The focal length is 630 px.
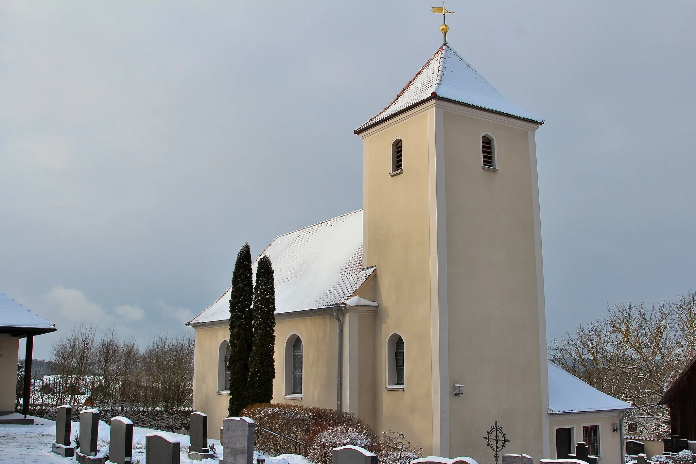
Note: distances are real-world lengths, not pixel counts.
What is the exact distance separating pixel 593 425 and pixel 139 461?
13.9m

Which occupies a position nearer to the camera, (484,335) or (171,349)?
(484,335)

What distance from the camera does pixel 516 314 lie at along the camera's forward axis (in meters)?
20.0

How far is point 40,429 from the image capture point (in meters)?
20.8

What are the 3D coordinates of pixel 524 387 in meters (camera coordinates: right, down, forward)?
(5.44, 4.79, 19.53)

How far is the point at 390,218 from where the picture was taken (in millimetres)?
20938

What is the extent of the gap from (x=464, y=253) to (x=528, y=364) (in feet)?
13.6

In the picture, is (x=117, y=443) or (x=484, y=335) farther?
(x=484, y=335)

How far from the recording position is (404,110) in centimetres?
2070

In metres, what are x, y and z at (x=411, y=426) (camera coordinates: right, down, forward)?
(1.86, 5.72, 18.58)

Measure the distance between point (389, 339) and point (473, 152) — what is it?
6518 millimetres

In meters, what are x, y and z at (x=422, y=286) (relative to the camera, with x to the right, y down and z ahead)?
(2.26, 1.65, 19.14)

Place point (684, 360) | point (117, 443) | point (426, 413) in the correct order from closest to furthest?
point (117, 443)
point (426, 413)
point (684, 360)

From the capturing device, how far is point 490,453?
1856 cm

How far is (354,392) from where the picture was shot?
19703mm

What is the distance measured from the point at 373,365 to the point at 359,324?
143 cm

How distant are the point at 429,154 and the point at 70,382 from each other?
28410 millimetres

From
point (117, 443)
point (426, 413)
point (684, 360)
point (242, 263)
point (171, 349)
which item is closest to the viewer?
point (117, 443)

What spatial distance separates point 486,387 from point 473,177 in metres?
6.46

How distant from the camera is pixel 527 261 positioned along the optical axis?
20.6m

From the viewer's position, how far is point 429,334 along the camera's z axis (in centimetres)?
1858

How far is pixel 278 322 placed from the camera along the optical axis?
2417 cm
